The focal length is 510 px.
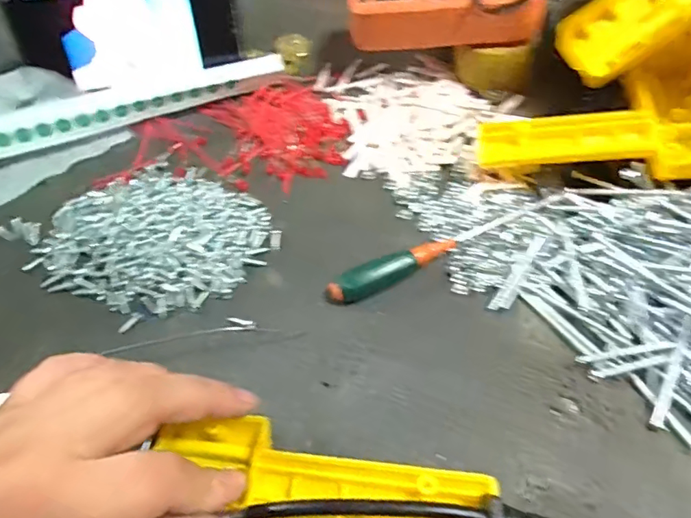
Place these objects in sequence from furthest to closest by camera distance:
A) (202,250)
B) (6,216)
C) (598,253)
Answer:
(6,216) → (202,250) → (598,253)

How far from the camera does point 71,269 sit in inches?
11.87

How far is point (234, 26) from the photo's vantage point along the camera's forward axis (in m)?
0.385

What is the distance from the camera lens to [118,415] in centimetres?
19.2

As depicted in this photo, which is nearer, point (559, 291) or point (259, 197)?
point (559, 291)

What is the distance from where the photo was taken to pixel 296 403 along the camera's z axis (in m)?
0.256

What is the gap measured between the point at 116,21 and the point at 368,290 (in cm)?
28.0

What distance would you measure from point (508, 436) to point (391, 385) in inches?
2.32

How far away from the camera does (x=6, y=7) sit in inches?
14.15

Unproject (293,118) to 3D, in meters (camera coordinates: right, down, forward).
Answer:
(-0.037, -0.100, 0.363)

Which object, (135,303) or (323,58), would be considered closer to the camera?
(135,303)

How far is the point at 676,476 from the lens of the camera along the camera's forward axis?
9.27 inches

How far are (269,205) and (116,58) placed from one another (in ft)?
0.591

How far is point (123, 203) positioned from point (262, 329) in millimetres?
121

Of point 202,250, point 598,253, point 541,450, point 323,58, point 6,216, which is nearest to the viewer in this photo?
point 541,450

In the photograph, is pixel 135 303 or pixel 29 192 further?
pixel 29 192

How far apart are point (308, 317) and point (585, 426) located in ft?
0.481

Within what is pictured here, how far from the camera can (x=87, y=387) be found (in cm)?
20.2

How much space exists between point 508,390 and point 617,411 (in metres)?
0.050

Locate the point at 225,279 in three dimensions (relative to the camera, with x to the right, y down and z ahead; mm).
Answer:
(-69, 12, 296)

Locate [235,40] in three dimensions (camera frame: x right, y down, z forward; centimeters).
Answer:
(-8.4, -16.7, 38.7)

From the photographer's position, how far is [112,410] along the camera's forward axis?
0.192 meters

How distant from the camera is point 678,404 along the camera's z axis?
9.69 inches
